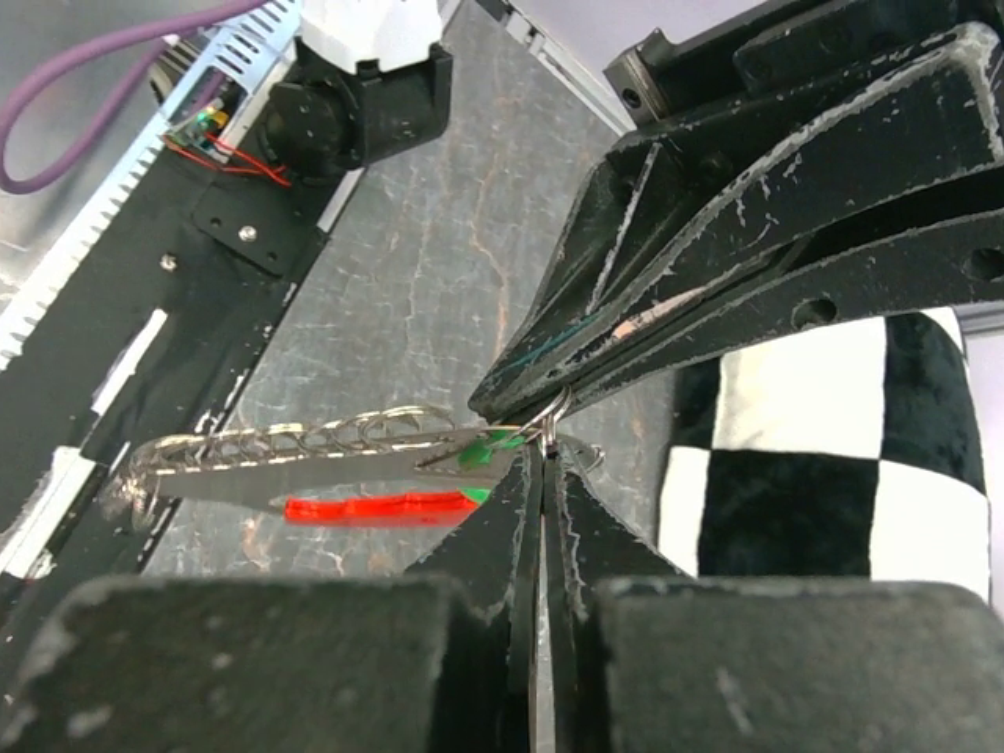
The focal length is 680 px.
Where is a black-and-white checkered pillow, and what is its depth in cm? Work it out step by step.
Position in the image: (825, 482)
Endpoints: (670, 453), (981, 453)
Size in pixels = 981 - 670 = 311 px
True size ~ 28.5 cm
Depth = focal length * true size / size in pixels = 680 * 28.5 / 311 = 62.3 cm
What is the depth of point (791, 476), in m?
0.58
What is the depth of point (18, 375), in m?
0.38
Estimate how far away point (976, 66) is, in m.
0.10
